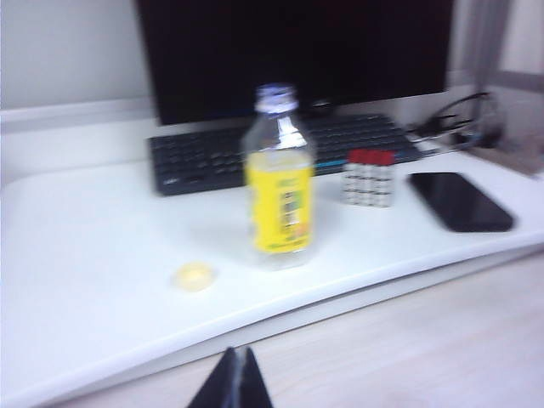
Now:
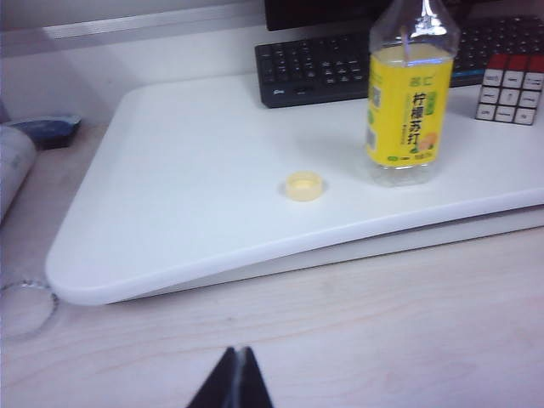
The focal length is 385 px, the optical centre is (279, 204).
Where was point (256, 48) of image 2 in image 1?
[148, 140]
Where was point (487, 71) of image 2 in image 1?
[347, 165]
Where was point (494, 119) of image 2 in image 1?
[356, 203]
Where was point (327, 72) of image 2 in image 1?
[217, 163]
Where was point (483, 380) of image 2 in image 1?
out of view
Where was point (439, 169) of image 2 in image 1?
[314, 251]
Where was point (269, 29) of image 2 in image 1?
[161, 123]
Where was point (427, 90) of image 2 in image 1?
[294, 189]
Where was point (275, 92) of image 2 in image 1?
[168, 181]
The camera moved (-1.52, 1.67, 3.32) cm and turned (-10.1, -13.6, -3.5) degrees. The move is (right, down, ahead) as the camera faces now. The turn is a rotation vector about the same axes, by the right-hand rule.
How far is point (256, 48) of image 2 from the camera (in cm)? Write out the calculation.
Match in image 1: (148, 140)
Lens distortion: small
With the camera's turn undone = (148, 140) rotated by (10.1, 13.6, 3.5) degrees = (247, 67)
Shift in y = 67 - 48 = 19 px
Pixels from centre = 67 - 204 = -137 px
Depth = (focal length * move down - pixels from centre * move ahead) / shift = (385 * 1.67 - (-137) * 3.32) / 19 = (642.95 - (-454.84)) / 19 = 1097.79 / 19 = 57.8 cm
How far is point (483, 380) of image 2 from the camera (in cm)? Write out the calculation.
Match in image 1: out of view, so can't triangulate
Depth ≈ 25.2 cm
